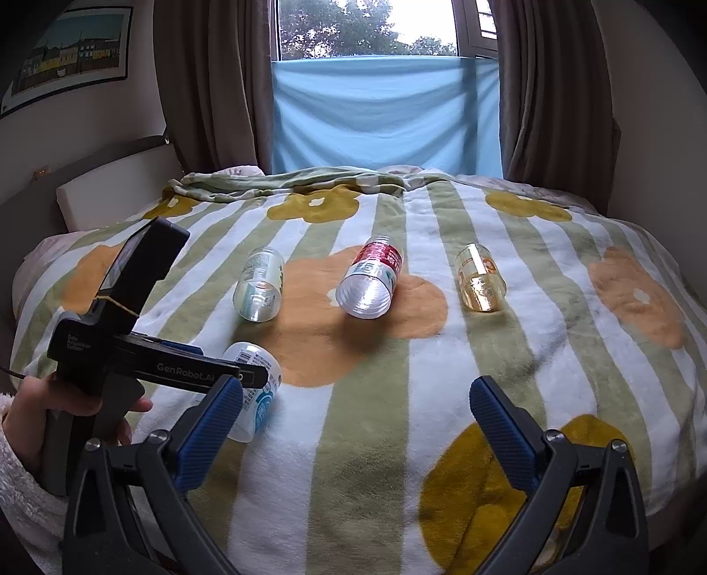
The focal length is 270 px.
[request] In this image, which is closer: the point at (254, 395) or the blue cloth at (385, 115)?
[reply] point at (254, 395)
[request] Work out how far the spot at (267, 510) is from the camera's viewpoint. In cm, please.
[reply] 16.1
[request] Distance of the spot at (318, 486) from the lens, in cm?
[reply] 17.6
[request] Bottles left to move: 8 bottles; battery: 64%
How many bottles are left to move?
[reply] 8 bottles
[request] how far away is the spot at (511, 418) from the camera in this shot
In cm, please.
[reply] 8.0
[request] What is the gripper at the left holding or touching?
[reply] A white container with blue markings
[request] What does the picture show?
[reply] A bed with a striped, flowered cover has several bottles or jars lying on it, with a hand-held gripper at the left and another gripper's jaws in front.
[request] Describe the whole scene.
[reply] This is a bedroom with a bed under a window, dark curtains on both sides and a framed picture on the left wall. The bed cover has green and white stripes with large orange and yellow flowers. Some containers lie on it, and a person's hand holds a black gripper at the left.
